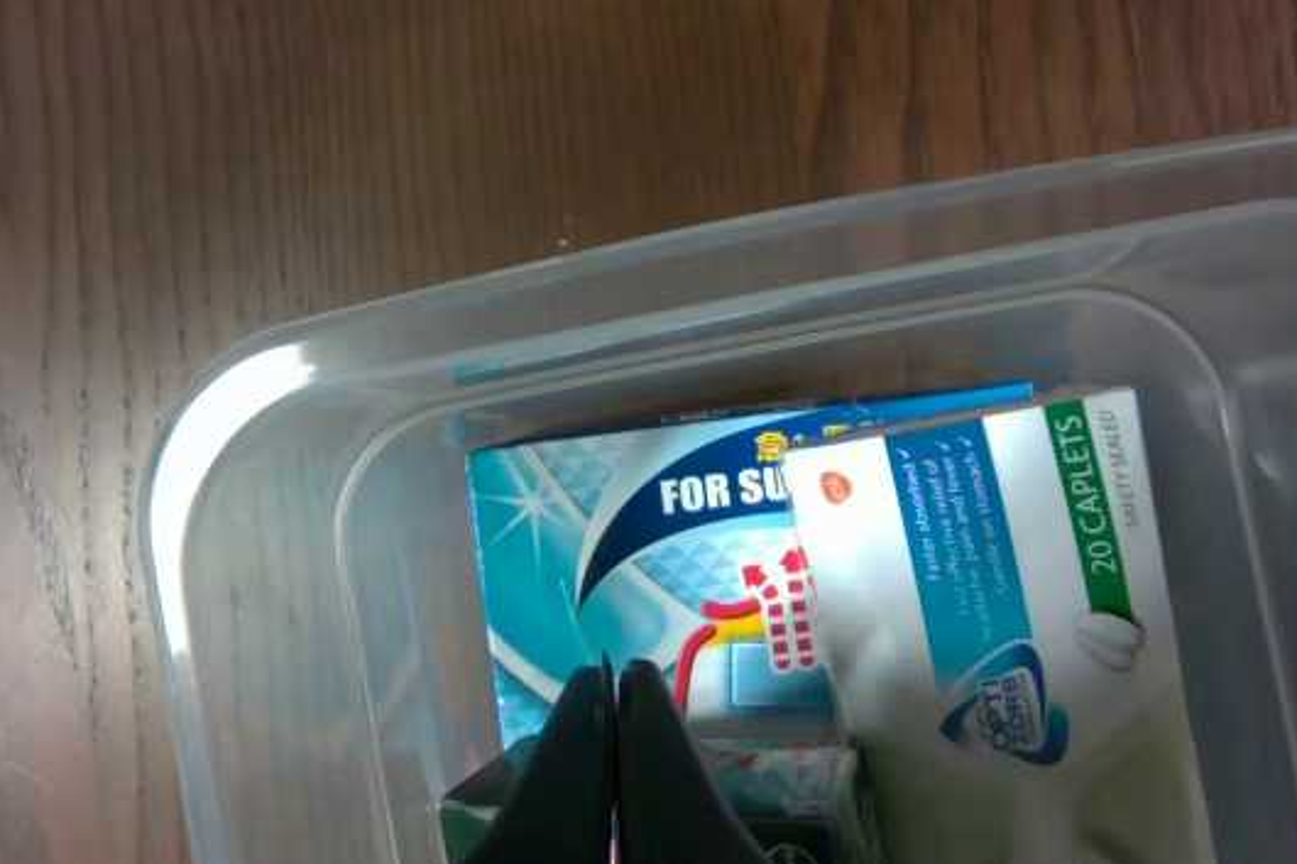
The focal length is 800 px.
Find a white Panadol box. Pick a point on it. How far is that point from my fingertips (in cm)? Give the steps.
Where the fingertips would meet: pixel (613, 726), depth ≈ 9.5 cm
White Panadol box: pixel (977, 534), depth ≈ 11.2 cm
Forward = object depth - fingertip depth = 11.2 - 9.5 = 1.7 cm
Right of the fingertips ≈ 5.1 cm
Down from the fingertips ≈ -2.1 cm
Total distance = sqrt(forward^2 + right^2 + down^2) = sqrt(1.7^2 + 5.1^2 + (-2.1)^2) = 5.8 cm
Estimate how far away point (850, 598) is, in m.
0.11
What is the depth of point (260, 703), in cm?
17.7
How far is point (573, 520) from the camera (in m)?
0.14
